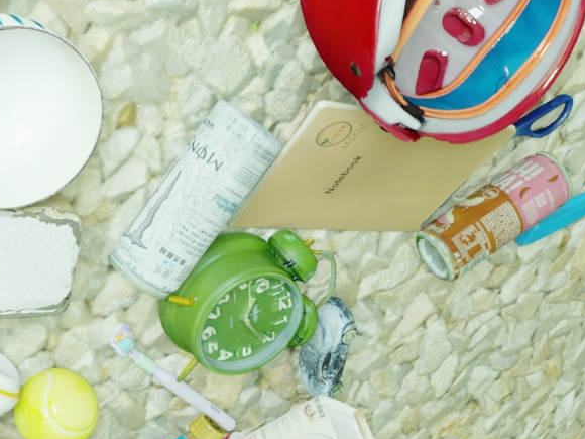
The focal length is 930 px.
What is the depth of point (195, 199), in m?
0.655
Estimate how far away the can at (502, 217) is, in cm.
86.9
